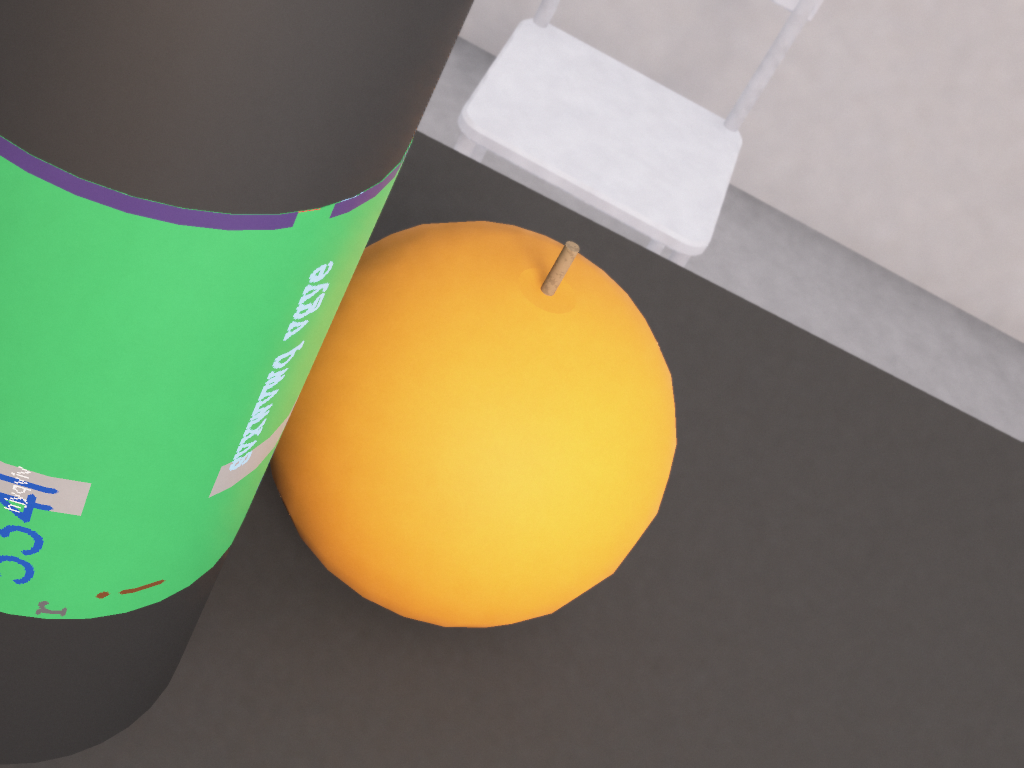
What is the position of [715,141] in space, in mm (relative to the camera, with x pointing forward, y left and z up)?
(2501, -350, 417)

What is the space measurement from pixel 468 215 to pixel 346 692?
0.485 ft

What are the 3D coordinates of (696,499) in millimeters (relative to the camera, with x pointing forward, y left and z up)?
(327, -42, -26)

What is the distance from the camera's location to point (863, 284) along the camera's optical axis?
10.781 ft

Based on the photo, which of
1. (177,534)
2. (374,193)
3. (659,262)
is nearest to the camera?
(374,193)

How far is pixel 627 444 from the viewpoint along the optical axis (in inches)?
9.43

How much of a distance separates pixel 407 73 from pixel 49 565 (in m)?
0.083

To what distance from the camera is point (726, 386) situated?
36.0 centimetres

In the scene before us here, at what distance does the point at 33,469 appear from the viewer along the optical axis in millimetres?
175

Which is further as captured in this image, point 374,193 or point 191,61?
point 374,193

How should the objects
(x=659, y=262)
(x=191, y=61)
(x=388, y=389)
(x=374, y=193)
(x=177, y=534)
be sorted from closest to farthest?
(x=191, y=61)
(x=374, y=193)
(x=177, y=534)
(x=388, y=389)
(x=659, y=262)

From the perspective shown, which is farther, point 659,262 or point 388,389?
point 659,262

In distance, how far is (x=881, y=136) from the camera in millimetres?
3186

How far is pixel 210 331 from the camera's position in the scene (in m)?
0.163

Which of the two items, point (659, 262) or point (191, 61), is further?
point (659, 262)

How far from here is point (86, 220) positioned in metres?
0.149

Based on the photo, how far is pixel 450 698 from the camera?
26.4cm

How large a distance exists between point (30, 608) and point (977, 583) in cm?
23.3

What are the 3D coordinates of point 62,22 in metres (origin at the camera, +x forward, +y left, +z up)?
(0.134, 0.042, 0.033)

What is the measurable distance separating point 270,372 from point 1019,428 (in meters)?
3.167

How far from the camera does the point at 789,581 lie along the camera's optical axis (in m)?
0.321

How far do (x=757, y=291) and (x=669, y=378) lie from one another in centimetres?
288.4

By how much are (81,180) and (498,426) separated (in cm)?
9.7
